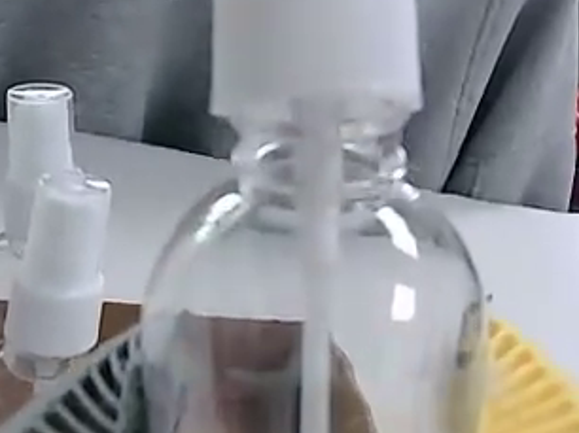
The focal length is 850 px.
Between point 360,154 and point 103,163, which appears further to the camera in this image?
point 103,163

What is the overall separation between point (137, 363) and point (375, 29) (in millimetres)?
51

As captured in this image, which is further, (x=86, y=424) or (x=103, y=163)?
(x=103, y=163)

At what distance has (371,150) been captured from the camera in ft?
0.31

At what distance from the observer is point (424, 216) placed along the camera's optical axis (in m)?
0.10

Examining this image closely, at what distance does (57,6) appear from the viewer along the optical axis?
51.9 centimetres

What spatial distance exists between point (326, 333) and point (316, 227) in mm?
11

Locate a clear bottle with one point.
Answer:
[311,362]

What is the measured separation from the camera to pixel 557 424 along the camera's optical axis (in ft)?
0.31

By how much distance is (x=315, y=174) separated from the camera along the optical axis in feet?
0.30

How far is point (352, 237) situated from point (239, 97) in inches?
0.77

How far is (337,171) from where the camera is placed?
93 millimetres

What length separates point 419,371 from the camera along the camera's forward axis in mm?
96

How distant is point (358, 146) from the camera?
3.66 inches

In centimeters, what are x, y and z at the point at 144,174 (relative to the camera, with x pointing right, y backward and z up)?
(-8.9, -52.4, 2.6)

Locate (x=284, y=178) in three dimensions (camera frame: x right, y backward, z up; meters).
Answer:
(-0.001, -0.094, 0.004)

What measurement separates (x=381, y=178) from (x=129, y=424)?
0.04 metres
